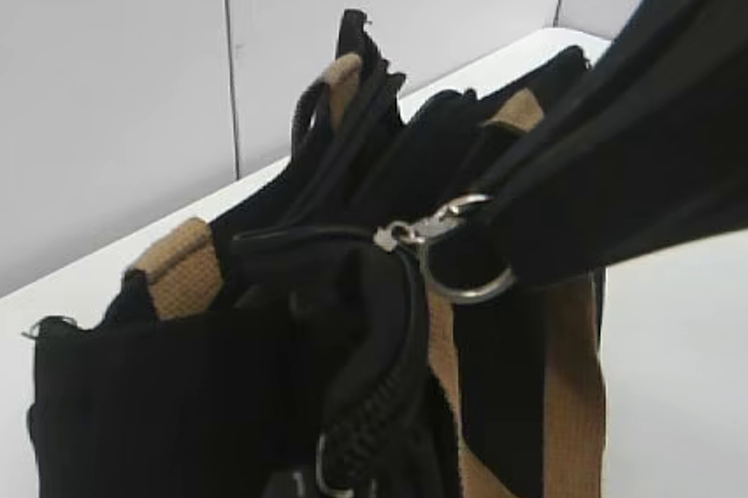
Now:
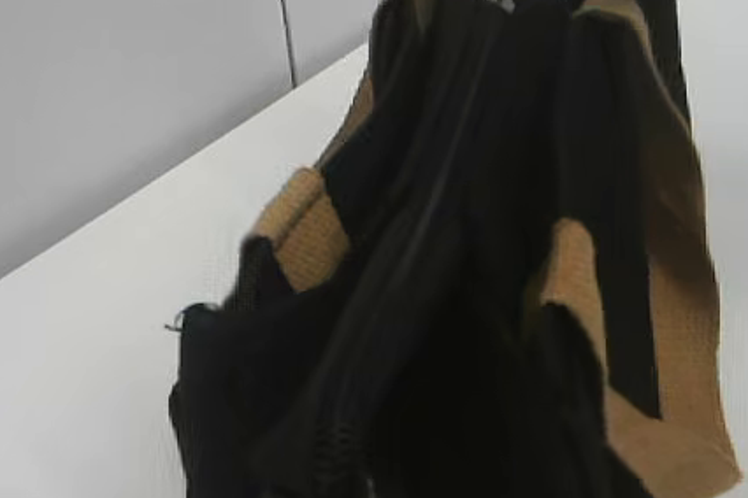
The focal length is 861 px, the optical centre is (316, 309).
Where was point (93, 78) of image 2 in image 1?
[38, 147]
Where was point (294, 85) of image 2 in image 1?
[238, 176]
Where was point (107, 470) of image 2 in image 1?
out of view
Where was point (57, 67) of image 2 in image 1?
[1, 133]
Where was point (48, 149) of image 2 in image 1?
out of view
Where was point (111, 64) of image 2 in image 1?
[57, 136]
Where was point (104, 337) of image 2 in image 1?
[16, 399]
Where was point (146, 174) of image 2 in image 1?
[83, 247]
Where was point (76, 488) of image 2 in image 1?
out of view
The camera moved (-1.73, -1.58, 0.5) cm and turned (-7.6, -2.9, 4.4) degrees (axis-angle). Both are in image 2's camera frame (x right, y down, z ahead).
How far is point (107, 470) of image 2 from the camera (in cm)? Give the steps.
In image 1: out of view, so can't triangulate
Depth by eye ≈ 36.1 cm
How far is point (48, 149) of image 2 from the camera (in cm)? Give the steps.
In image 1: out of view, so can't triangulate
Depth by eye ≈ 43.8 cm
